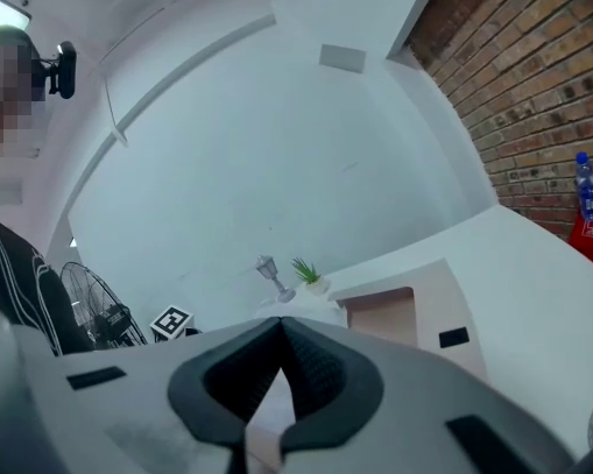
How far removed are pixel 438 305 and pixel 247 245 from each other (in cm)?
73.6

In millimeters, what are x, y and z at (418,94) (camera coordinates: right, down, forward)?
(543, -600, 543)

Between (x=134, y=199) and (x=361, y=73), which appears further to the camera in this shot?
(x=134, y=199)

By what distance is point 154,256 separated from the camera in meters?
0.817

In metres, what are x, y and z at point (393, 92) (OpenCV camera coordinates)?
(0.446, -0.636, 0.594)

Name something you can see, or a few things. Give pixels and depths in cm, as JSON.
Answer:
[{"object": "folder", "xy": [385, 316], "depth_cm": 29.8}]

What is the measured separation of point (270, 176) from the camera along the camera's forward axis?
754 mm

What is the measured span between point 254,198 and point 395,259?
60.7 cm

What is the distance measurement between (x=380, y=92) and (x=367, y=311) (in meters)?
0.933

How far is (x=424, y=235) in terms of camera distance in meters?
0.775

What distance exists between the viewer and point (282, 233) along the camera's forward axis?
2.589 ft

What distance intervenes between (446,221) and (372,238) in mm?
426

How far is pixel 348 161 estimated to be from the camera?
74.0cm

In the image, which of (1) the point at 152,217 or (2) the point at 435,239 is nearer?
(2) the point at 435,239

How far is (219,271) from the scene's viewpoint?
0.818 metres

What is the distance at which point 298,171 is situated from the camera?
0.750 metres

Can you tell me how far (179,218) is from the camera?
784mm
